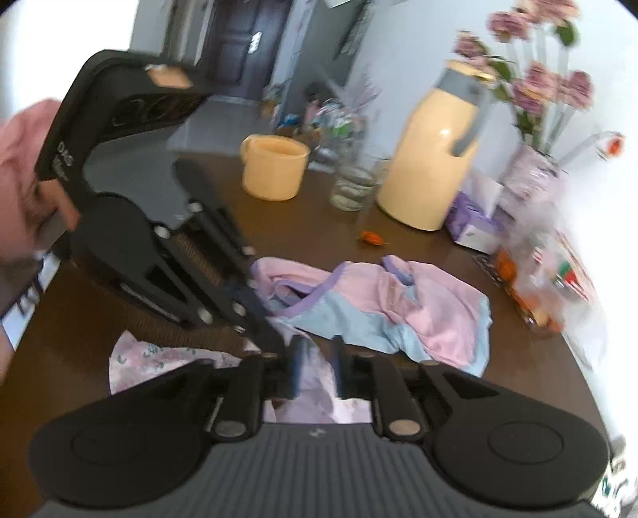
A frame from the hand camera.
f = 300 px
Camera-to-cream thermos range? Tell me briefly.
Close to 445 millimeters.
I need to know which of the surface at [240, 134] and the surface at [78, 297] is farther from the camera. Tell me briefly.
Farther: the surface at [240, 134]
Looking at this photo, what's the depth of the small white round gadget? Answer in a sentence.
I can't tell, because I don't see any small white round gadget.
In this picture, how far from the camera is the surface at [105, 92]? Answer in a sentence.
That's 81 millimeters.
